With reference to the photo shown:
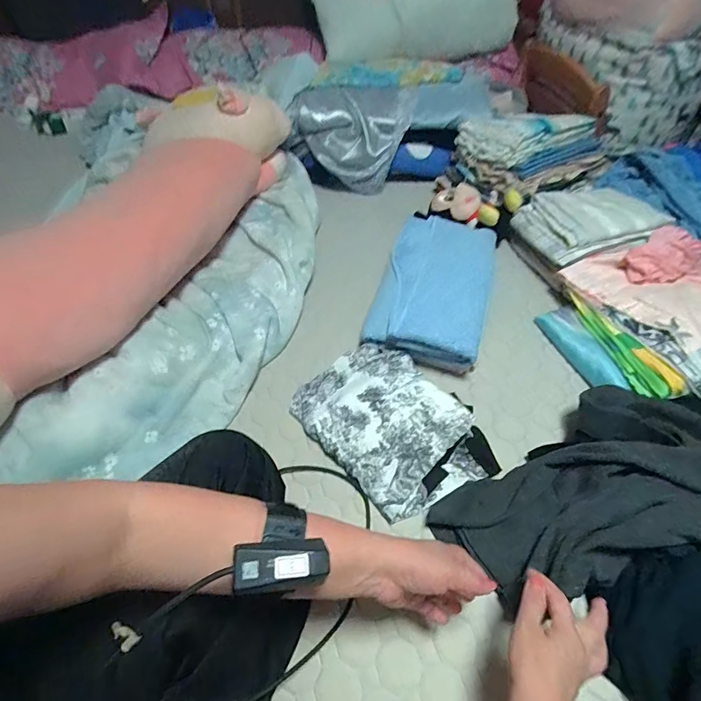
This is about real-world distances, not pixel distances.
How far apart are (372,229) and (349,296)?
0.22 meters

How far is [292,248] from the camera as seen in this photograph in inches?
32.40

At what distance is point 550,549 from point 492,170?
0.78m

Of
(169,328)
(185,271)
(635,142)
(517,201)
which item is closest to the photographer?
(169,328)

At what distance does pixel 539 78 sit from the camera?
135.2 cm

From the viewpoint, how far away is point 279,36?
1442mm

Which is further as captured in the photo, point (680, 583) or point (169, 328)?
point (169, 328)

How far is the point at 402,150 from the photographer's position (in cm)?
106.1

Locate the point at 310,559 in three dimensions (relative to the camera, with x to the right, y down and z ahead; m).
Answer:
(-0.029, 0.154, 0.312)

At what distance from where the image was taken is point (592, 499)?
0.49 meters

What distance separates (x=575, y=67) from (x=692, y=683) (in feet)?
4.95

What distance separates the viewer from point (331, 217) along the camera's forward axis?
117.6 cm

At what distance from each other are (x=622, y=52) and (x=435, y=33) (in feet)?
1.71

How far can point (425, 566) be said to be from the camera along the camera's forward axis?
1.225 feet

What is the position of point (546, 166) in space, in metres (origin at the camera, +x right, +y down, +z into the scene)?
(0.428, -0.403, 0.924)

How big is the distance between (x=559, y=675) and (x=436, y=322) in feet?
1.48

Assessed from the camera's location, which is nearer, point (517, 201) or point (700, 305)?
point (700, 305)

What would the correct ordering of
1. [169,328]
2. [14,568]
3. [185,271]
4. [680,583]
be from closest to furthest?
1. [14,568]
2. [680,583]
3. [169,328]
4. [185,271]

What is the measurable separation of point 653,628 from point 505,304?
542 millimetres

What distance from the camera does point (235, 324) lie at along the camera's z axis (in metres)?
0.70

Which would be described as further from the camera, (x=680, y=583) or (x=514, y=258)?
(x=514, y=258)

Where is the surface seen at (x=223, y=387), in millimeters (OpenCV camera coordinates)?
(-194, 56, 644)

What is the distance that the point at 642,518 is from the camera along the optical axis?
1.486 feet
